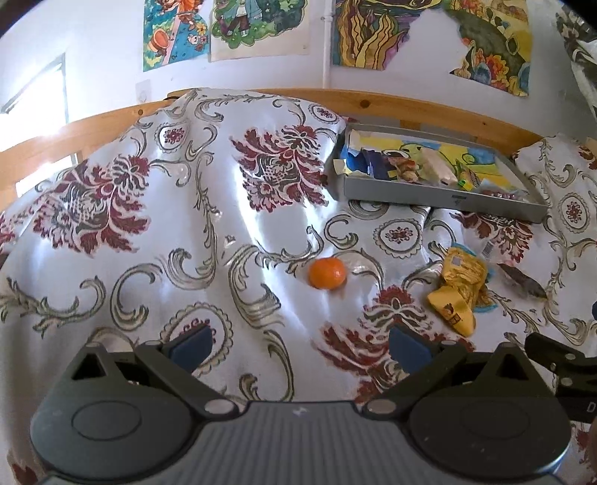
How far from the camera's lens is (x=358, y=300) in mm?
285

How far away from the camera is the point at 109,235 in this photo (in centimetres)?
24.0

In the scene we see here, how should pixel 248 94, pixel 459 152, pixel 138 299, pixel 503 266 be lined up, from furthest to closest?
1. pixel 459 152
2. pixel 248 94
3. pixel 503 266
4. pixel 138 299

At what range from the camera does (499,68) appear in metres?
0.429

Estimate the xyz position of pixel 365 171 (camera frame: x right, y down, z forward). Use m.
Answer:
(0.101, -0.136, 0.408)

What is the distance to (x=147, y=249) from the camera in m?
0.259

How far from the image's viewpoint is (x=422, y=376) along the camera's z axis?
0.233 ft

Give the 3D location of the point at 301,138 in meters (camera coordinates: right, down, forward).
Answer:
(0.001, -0.192, 0.413)

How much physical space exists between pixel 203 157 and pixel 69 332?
0.859ft

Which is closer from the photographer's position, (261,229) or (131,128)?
(261,229)

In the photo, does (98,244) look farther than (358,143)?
No

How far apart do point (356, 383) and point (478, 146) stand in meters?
0.590

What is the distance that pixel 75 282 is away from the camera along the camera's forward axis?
0.178 meters

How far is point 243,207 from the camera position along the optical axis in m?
0.311

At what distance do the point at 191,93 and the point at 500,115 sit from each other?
0.722 m

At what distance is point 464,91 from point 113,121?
0.774m

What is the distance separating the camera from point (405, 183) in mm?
345

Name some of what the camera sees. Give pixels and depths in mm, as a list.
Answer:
- dark wrapped snack [522,283]: 271 mm
- crumpled yellow snack packet [460,288]: 274 mm
- wooden bed rail [410,108]: 505 mm
- grey tray [440,196]: 348 mm
- small orange mandarin [327,273]: 283 mm
